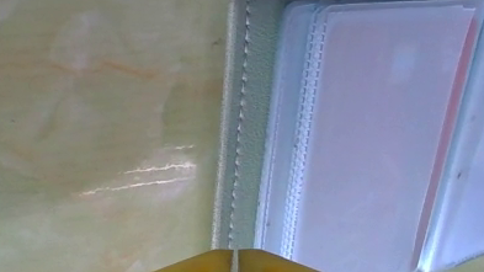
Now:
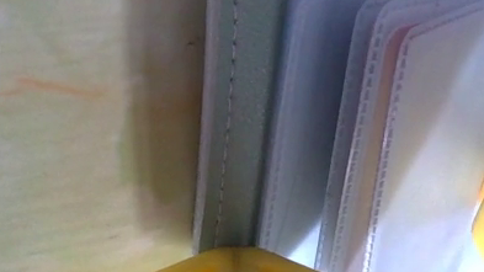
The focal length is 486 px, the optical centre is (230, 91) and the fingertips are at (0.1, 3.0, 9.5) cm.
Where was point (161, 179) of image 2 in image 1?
[192, 142]
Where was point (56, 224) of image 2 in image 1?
[116, 170]
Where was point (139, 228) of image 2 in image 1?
[174, 179]
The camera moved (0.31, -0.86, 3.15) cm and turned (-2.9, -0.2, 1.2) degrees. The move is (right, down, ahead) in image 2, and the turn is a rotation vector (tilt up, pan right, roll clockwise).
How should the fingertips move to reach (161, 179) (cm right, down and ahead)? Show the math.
Same point in image 1: (192, 142)
Lens distortion: small
With the camera's turn undone = (192, 142) rotated by (2.9, 0.2, -1.2) degrees = (195, 118)
Shift in y = 118 - 179 = -61 px
Pixels from centre = 118 - 91 = 27 px
Depth = (focal length × move down - pixels from centre × move ahead) / shift = (486 × (-0.86) - 27 × 3.15) / (-61) = (-417.96 - 85.05) / (-61) = -503.01 / (-61) = 8.2 cm
Right of the camera = (x - centre x) × depth / focal length = (161 - 230) × 8.2 / 486 = -1.2 cm
Down from the camera = (y - centre y) × depth / focal length = (179 - 91) × 8.2 / 486 = 1.5 cm
Offset = (right, down, depth) - fingertips = (-1.2, 1.5, 8.2) - (0.1, 3.0, 9.5) = (-1.3, -1.5, -1.3) cm
Between the fingers? no
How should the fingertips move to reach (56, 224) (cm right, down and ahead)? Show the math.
Same point in image 1: (116, 170)
Lens distortion: small
With the camera's turn undone = (116, 170) rotated by (2.9, 0.2, -1.2) degrees = (120, 147)
Shift in y = 147 - 224 = -77 px
Pixels from centre = 147 - 91 = 56 px
Depth = (focal length × move down - pixels from centre × move ahead) / shift = (486 × (-0.86) - 56 × 3.15) / (-77) = (-417.96 - 176.4) / (-77) = -594.36 / (-77) = 7.7 cm
Right of the camera = (x - centre x) × depth / focal length = (56 - 230) × 7.7 / 486 = -2.8 cm
Down from the camera = (y - centre y) × depth / focal length = (224 - 91) × 7.7 / 486 = 2.1 cm
Offset = (right, down, depth) - fingertips = (-2.8, 2.1, 7.7) - (0.1, 3.0, 9.5) = (-2.9, -0.9, -1.8) cm
Between the fingers? maybe
